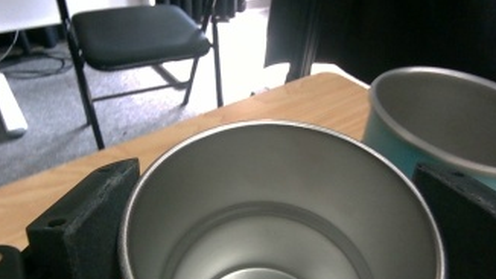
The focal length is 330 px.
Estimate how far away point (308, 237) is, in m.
0.114
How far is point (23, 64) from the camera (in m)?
1.678
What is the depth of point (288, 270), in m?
0.120
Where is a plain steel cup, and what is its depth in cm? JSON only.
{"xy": [280, 247], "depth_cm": 11.8}
